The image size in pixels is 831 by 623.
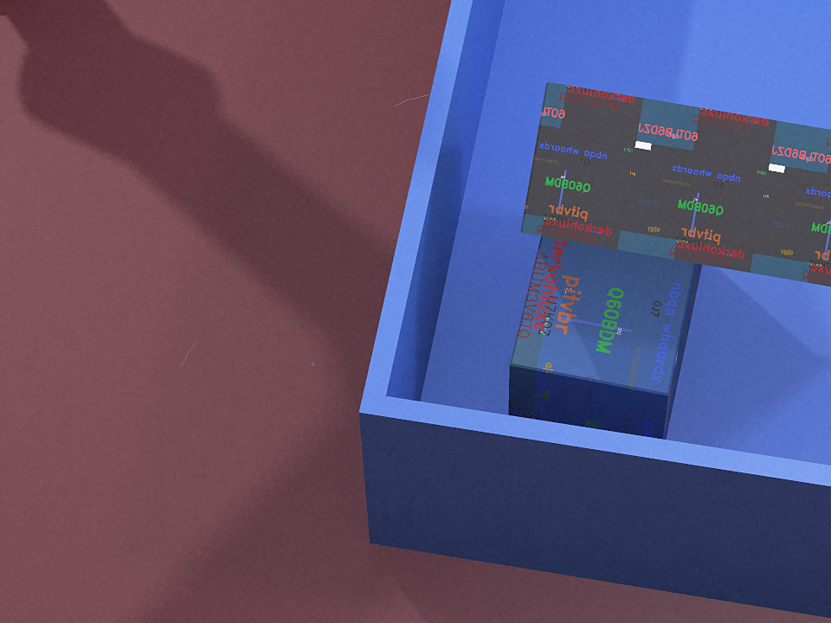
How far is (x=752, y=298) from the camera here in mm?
1199

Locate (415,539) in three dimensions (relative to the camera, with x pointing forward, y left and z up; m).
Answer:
(1.133, 0.000, -0.097)

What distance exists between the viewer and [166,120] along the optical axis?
125.8 centimetres

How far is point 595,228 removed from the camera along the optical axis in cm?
105.5

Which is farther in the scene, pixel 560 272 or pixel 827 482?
pixel 560 272

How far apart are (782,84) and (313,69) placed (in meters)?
0.223

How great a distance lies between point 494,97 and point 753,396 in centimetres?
19.7

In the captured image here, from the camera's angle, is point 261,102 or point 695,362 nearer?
point 695,362

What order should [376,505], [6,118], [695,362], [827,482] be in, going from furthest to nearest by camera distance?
[6,118], [695,362], [376,505], [827,482]

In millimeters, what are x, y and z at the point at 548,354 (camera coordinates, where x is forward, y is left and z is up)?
(1095, -55, -18)

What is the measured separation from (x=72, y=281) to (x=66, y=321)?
0.021 metres

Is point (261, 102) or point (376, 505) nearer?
point (376, 505)

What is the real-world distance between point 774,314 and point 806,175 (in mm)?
158

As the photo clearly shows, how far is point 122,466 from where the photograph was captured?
1.166 meters

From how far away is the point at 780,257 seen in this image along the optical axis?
1049 millimetres

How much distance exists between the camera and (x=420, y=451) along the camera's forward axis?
3.478 feet

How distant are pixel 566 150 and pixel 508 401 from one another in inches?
6.30

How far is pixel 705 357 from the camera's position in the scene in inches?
46.62

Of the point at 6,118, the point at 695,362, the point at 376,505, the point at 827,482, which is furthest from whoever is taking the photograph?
the point at 6,118

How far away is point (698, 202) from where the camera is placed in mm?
1051

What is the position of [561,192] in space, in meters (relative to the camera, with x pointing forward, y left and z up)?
(1.056, -0.058, 0.047)

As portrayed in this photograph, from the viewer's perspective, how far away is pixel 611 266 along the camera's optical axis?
1.116 m

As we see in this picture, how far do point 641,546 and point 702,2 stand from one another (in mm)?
312
